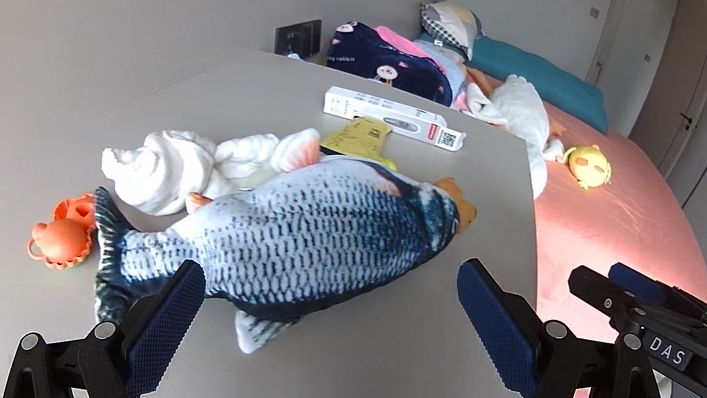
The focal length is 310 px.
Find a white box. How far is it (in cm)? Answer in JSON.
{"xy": [420, 125], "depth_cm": 34.5}
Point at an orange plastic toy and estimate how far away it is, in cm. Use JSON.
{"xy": [77, 221], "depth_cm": 16.9}
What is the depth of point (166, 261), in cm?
15.6
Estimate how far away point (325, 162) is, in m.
0.182
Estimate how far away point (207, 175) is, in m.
0.214
